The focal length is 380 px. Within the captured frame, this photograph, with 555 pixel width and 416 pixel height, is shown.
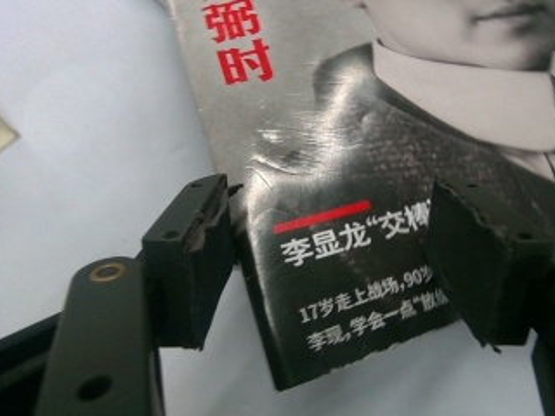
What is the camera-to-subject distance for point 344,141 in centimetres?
11.8

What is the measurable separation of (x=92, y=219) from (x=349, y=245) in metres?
0.10

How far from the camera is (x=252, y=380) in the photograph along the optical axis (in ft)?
0.42

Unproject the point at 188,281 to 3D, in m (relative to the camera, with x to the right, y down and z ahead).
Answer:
(-0.017, 0.015, 0.076)

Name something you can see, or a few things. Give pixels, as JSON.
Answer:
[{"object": "magazine", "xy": [425, 130]}]

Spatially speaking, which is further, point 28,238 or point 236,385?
point 28,238

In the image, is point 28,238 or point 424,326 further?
point 28,238

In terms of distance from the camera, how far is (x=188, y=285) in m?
0.08

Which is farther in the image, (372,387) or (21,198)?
(21,198)

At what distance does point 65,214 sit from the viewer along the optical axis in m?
0.15

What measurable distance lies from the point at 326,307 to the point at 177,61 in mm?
133

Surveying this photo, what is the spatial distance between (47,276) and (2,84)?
0.09 meters

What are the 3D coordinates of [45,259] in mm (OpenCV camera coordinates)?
(-86, 19, 146)

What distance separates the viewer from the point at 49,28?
0.603 feet

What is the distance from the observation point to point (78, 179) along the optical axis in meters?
0.16

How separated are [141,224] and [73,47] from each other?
0.10 metres

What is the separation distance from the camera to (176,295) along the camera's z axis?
0.253 ft

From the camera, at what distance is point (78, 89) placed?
171mm
